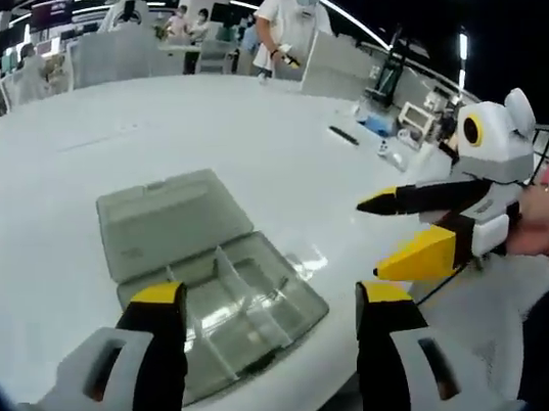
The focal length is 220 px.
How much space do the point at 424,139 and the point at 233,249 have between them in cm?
117.2

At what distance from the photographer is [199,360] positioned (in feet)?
0.514

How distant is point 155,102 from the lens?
54.4 centimetres

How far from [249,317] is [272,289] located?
42 mm

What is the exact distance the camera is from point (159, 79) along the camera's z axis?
75.5cm

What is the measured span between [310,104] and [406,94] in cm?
517.6

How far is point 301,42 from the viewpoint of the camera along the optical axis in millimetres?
1218

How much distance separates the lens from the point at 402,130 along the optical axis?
0.936m

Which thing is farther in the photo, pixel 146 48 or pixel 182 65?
pixel 182 65

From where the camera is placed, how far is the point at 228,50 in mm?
2497

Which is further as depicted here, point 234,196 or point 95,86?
point 95,86

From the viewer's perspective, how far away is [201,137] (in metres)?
0.443

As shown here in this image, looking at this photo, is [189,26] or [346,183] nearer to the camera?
[346,183]

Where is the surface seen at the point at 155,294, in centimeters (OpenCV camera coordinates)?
(-5.6, 4.4, 8.7)

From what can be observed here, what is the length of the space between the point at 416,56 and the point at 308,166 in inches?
211.10

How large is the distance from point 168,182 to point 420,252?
0.273 metres

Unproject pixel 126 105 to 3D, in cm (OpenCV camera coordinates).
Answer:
(-44.9, -29.4, 49.4)

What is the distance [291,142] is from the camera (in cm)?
52.6

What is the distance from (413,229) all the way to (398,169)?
0.950 ft

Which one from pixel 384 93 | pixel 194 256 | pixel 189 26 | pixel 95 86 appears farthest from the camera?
pixel 189 26

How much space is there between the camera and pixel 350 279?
0.271 meters

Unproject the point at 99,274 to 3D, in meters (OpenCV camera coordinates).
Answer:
(-0.197, 0.083, 0.179)

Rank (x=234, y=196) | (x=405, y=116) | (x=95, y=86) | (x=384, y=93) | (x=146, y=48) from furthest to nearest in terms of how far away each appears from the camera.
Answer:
(x=384, y=93) > (x=405, y=116) > (x=146, y=48) > (x=95, y=86) > (x=234, y=196)
